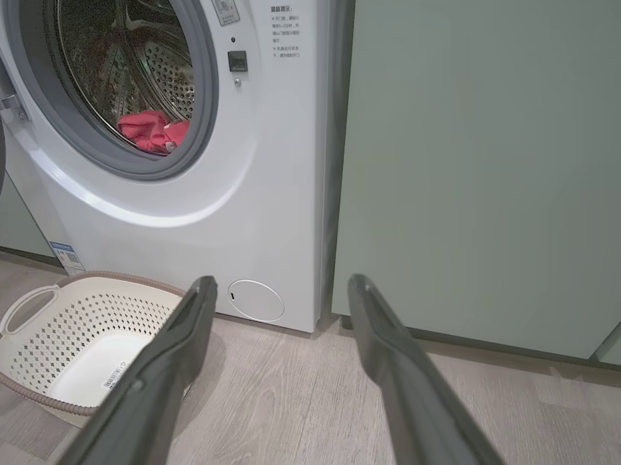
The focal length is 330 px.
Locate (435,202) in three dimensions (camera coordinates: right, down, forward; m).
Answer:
(0.168, -0.039, 0.462)

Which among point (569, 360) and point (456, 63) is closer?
point (456, 63)

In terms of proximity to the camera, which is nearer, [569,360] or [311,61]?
[311,61]

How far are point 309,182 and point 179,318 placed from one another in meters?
0.393

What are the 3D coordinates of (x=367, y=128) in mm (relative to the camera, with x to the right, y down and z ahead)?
(71, -129, 426)

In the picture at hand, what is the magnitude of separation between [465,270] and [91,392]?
69.4 centimetres

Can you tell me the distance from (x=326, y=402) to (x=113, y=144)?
0.623m

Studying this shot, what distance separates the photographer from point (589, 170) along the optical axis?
40.3 centimetres

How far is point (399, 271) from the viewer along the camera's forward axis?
53.8 cm

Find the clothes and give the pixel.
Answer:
(154, 129)

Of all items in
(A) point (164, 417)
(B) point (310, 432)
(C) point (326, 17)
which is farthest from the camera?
(B) point (310, 432)

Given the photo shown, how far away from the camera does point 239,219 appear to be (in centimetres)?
53.1

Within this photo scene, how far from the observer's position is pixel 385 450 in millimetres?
500

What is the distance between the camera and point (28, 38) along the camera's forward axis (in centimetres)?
47.6

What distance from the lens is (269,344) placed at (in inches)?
26.36

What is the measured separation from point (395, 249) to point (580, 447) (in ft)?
1.462

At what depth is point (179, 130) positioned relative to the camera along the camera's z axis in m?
0.582

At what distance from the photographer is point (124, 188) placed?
579mm
